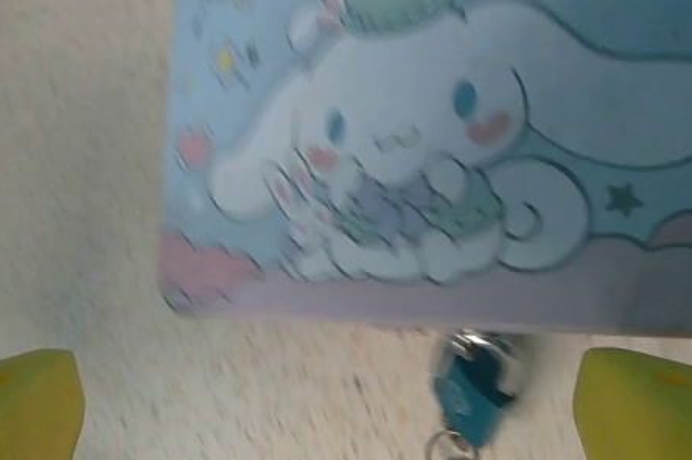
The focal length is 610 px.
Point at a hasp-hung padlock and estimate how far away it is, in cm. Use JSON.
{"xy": [479, 372], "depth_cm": 17.6}
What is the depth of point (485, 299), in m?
0.11
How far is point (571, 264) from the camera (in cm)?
10.5
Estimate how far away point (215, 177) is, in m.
0.17
